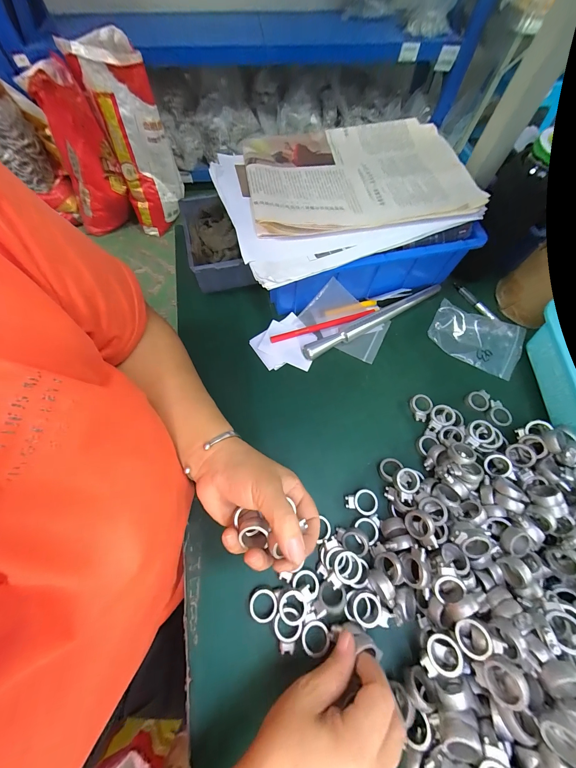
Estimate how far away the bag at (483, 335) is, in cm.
38.3
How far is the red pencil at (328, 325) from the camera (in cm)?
38.4
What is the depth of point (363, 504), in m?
0.295
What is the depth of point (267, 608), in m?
0.254
